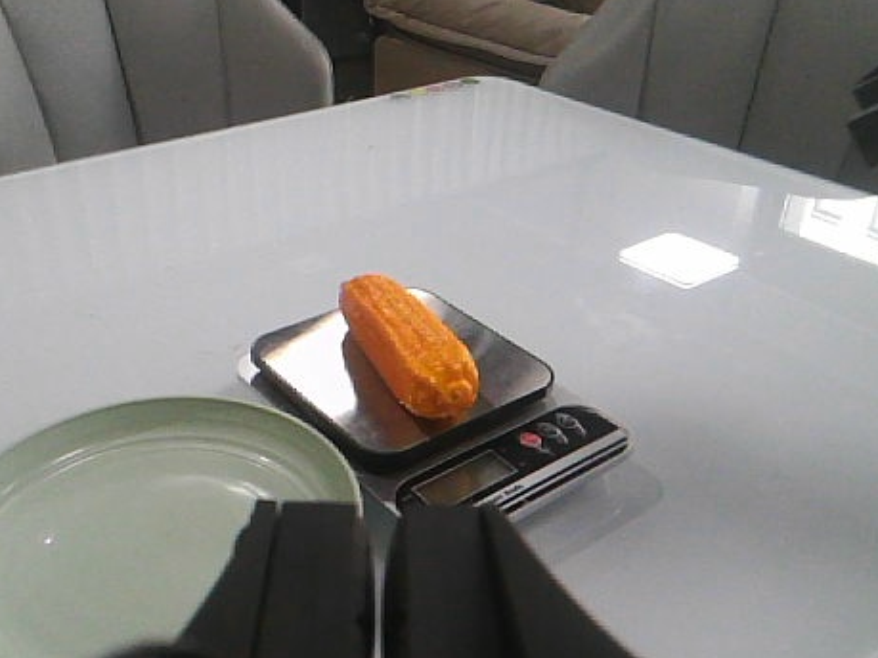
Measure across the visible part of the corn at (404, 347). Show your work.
Real size ≈ 4.3 cm
Edge pixels: (377, 369), (439, 320)
Size in pixels = √((439 − 377)² + (369 − 320)²) = 79 px
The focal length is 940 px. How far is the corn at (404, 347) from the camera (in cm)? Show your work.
Distance from the camera = focal length × real size ÷ size in pixels = 940 × 4.3 ÷ 79 = 51.2 cm
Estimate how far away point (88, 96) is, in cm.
120.6
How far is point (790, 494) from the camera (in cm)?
51.1
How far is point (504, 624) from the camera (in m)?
0.088
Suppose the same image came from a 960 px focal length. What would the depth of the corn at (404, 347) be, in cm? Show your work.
Distance from the camera = focal length × real size ÷ size in pixels = 960 × 4.3 ÷ 79 = 52.3 cm
